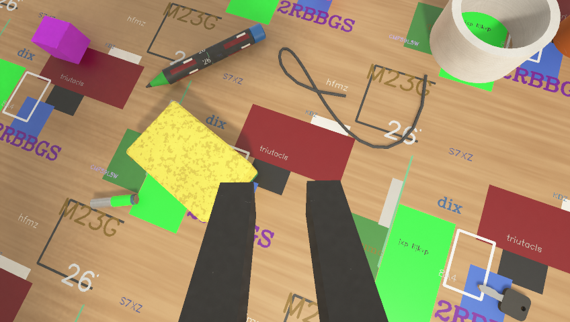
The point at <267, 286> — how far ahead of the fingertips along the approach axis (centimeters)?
8.4 cm
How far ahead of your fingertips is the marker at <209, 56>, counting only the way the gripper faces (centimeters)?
23.0 cm
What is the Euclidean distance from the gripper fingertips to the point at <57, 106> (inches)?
13.1 in
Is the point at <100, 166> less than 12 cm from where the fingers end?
no
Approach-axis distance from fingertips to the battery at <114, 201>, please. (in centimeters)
13.9 cm
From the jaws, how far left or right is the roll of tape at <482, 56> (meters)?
0.182 m to the right
